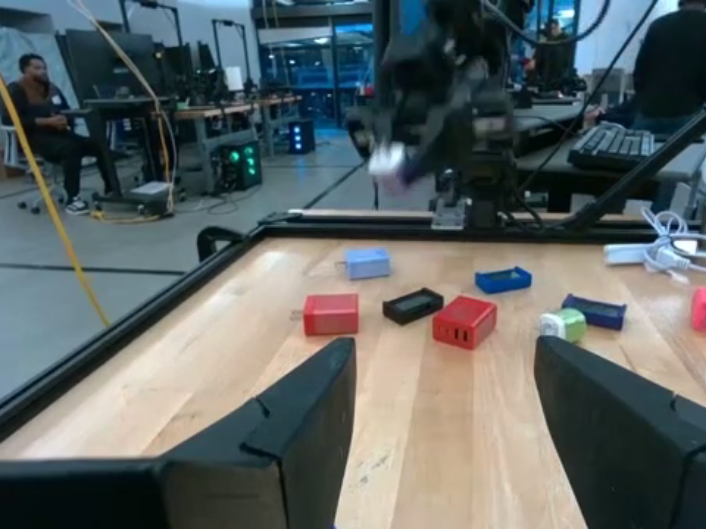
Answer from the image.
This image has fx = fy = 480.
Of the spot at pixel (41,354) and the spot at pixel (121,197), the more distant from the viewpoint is the spot at pixel (121,197).
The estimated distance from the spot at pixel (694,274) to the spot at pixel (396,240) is 0.423 m.
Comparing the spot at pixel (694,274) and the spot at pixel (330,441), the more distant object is the spot at pixel (694,274).
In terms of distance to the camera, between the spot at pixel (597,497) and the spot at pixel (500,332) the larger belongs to the spot at pixel (500,332).
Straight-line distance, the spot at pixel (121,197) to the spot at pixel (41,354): 2.398 m.
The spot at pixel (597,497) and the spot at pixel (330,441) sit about 0.046 m from each other.
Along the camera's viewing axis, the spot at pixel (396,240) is 0.771 m out.
